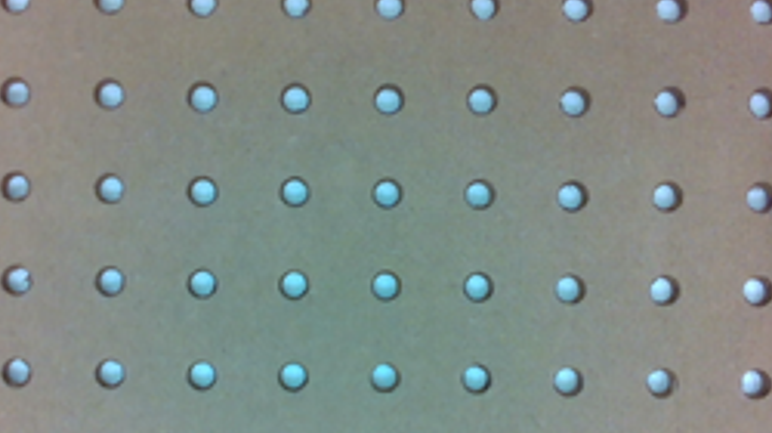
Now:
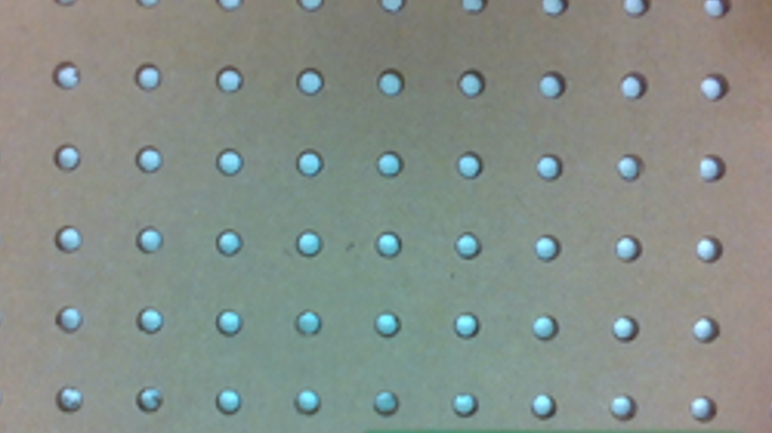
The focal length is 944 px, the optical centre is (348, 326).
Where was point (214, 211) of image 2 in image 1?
[183, 432]
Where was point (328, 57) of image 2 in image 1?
[314, 258]
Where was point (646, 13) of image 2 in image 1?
[679, 208]
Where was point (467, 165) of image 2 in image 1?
[474, 377]
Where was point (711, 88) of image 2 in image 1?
[754, 292]
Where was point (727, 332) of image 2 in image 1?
out of view
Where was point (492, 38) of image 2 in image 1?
[501, 237]
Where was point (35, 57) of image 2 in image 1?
out of view
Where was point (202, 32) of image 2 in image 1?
[169, 230]
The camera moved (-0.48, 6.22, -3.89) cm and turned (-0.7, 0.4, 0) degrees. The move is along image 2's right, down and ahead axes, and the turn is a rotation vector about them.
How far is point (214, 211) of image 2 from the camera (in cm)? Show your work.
In image 1: (183, 432)
Lens distortion: small
With the camera's turn undone = (183, 432) rotated by (0.7, -0.4, 0) degrees = (176, 420)
Shift in y = 420 − 211 = 209 px
Pixels from centre = 420 − 326 = 94 px
Depth = (focal length × move down − pixels from centre × move ahead) / shift = (944 × 6.22 − 94 × (-3.89)) / 209 = (5871.68 − (-365.66)) / 209 = 6237.34 / 209 = 29.8 cm
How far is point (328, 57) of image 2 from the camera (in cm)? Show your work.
In image 1: (314, 258)
Lens distortion: small
With the camera's turn undone = (314, 258) rotated by (0.7, -0.4, 0) degrees = (307, 246)
Shift in y = 246 − 57 = 189 px
Pixels from centre = 246 − 326 = -80 px
Depth = (focal length × move down − pixels from centre × move ahead) / shift = (944 × 6.22 − (-80) × (-3.89)) / 189 = (5871.68 − 311.2) / 189 = 5560.48 / 189 = 29.4 cm
